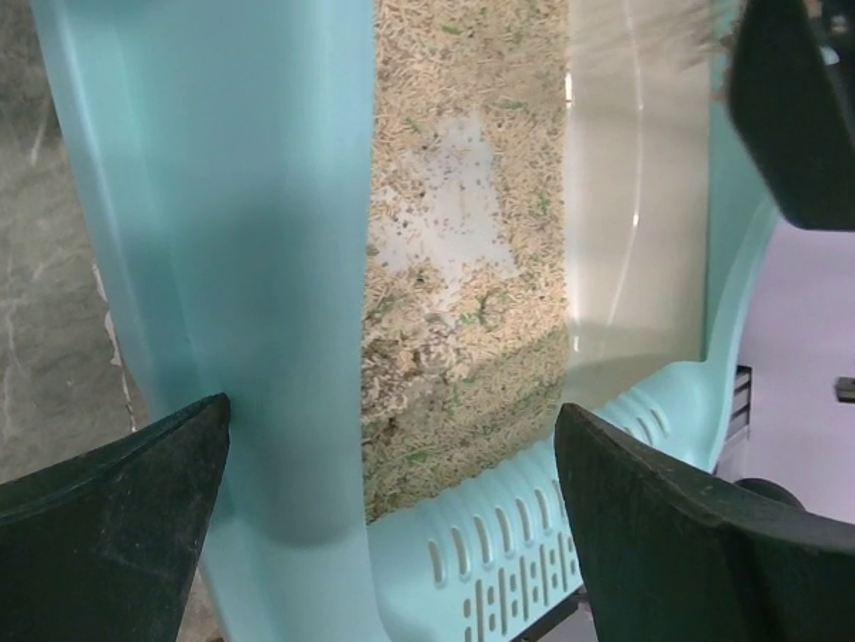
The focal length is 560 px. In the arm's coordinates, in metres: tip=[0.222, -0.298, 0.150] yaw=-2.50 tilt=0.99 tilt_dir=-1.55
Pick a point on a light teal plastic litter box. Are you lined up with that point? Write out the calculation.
Light teal plastic litter box: pixel (231, 245)
Going straight down, the gripper lands at: (205, 352)
Offset right in the image ≈ -0.037 m (measured in the arm's xy plane; from this camera angle, the point appears right of the landing spot)
Offset up in the image ≈ 0.043 m
Image right, in the arm's axes = (cos(yaw), sin(yaw)) = (cos(-2.50), sin(-2.50)) = (-0.801, -0.598)
Image up, in the arm's axes = (-sin(yaw), cos(yaw)) = (0.598, -0.801)
Move = offset right × image right + offset up × image up = -0.037 × (-0.801, -0.598) + 0.043 × (0.598, -0.801) = (0.055, -0.012) m
New position = tip + move = (0.222, -0.298) + (0.055, -0.012) = (0.277, -0.310) m
Length of the move = √(0.055² + (-0.012)²) = 0.056 m
Lined up (within 0.02 m)? 0.056 ≥ 0.02, so no
